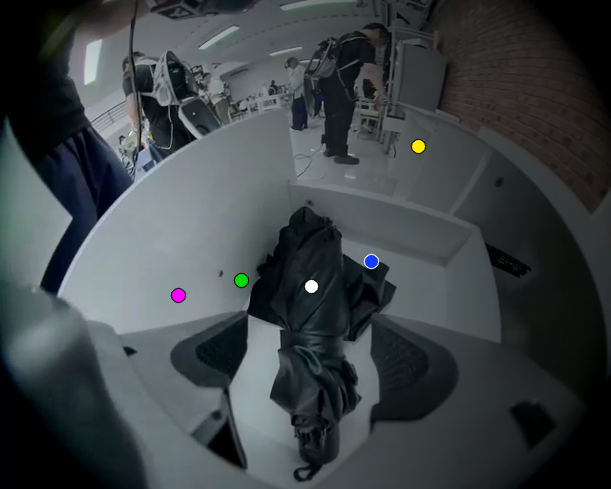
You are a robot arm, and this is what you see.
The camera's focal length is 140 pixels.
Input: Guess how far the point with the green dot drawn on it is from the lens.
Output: Roughly 7.1 inches.
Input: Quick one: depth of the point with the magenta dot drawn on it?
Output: Roughly 4.0 inches.
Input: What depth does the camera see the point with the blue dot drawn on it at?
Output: Roughly 8.6 inches.
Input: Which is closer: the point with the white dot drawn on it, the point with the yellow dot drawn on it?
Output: The point with the white dot drawn on it.
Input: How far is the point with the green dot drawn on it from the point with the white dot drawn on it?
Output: Roughly 4.0 inches.
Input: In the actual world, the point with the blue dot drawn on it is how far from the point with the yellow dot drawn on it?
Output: Roughly 37.2 inches.
